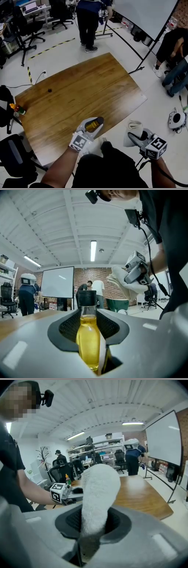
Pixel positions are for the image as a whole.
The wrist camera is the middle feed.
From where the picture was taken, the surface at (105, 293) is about 3130mm away.
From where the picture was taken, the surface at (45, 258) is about 2357mm away.
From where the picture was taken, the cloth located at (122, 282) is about 188mm away.
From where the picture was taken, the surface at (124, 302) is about 2580mm away.
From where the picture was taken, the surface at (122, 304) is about 2566mm away.
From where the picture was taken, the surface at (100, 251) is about 2033mm away.
